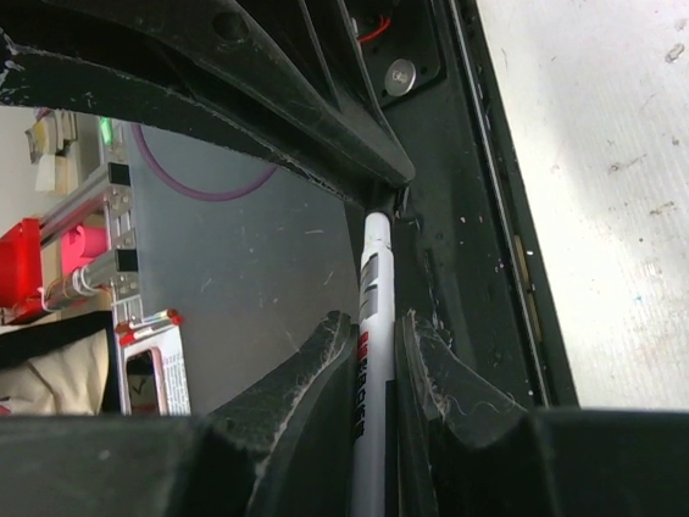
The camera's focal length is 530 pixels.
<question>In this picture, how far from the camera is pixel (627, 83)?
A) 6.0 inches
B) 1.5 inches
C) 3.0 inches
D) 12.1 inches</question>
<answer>D</answer>
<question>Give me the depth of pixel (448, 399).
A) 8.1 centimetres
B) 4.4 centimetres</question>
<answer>A</answer>
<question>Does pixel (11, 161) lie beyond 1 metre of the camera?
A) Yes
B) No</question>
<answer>A</answer>
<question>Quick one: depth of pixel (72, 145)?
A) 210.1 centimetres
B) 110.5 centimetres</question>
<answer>A</answer>
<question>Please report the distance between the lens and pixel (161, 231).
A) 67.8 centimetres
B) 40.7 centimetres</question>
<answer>A</answer>
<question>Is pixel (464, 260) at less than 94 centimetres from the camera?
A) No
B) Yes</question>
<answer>B</answer>
